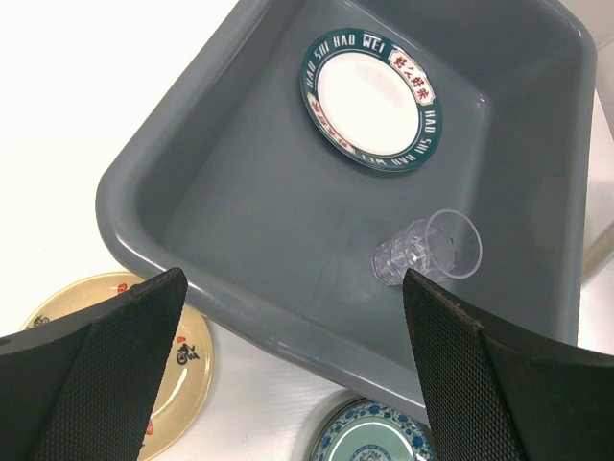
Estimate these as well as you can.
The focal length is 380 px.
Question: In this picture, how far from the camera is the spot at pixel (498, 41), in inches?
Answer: 19.9 in.

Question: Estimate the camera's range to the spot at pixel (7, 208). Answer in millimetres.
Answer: 311 mm.

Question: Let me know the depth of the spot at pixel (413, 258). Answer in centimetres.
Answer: 36.8 cm.

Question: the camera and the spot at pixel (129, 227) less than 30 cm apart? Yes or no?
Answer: Yes.

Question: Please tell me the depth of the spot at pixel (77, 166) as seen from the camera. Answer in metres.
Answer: 0.339 m.

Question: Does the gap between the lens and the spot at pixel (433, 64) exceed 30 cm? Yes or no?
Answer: Yes.

